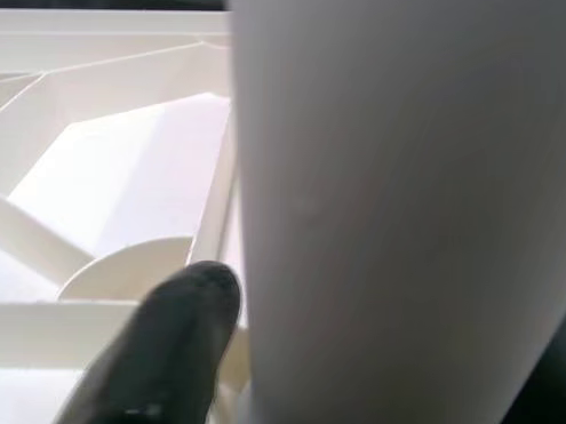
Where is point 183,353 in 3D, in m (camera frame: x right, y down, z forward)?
(-0.014, 0.020, 0.064)

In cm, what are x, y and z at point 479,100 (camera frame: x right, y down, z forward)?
(2.0, -1.2, 4.7)

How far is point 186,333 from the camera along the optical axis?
67 mm

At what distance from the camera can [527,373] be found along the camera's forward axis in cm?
5.9

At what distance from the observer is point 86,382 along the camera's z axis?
0.213ft

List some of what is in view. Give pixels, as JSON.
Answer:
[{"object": "leg", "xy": [417, 210]}]

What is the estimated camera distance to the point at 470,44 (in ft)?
0.151

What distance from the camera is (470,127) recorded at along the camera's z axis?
0.159 ft

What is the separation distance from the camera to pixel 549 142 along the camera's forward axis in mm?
50

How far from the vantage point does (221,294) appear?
0.252ft

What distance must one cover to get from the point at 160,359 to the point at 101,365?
10 millimetres

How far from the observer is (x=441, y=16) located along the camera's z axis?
1.78 inches

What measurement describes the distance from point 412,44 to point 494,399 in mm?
46
